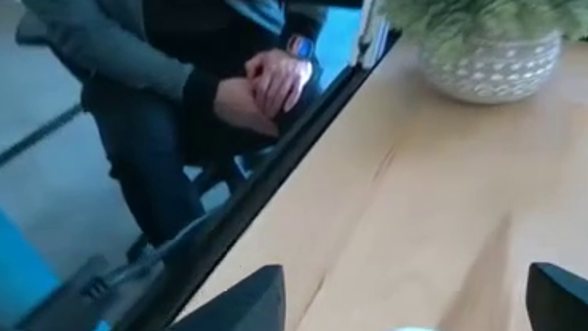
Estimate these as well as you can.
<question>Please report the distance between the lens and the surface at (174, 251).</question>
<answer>10.2 inches</answer>
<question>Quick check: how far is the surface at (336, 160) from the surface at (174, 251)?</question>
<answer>4.1 inches</answer>
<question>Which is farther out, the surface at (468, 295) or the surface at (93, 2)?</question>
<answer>the surface at (93, 2)</answer>
